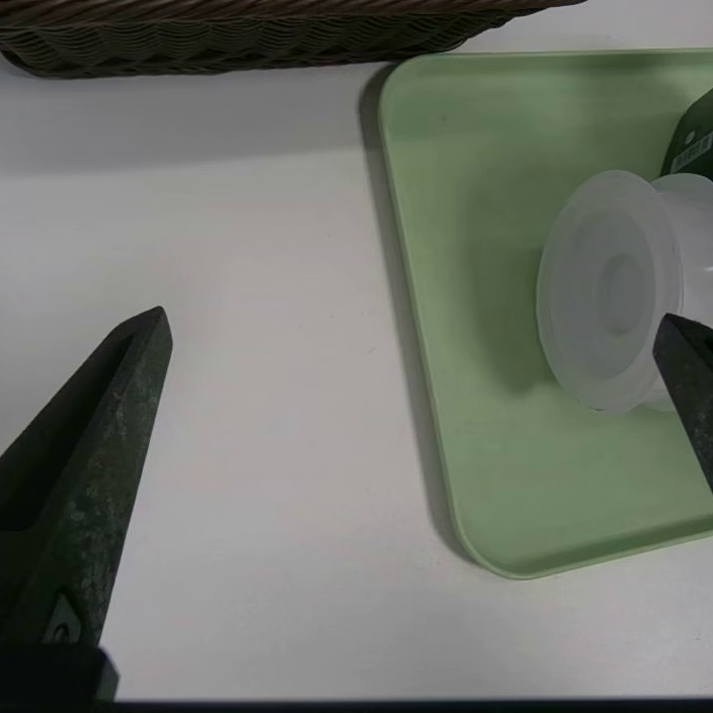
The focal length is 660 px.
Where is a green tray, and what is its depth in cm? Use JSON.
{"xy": [575, 481], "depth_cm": 32.5}
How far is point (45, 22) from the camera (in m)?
0.221
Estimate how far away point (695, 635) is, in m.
0.323
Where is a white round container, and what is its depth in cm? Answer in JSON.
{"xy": [647, 255], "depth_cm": 25.7}
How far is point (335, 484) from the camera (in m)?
0.303
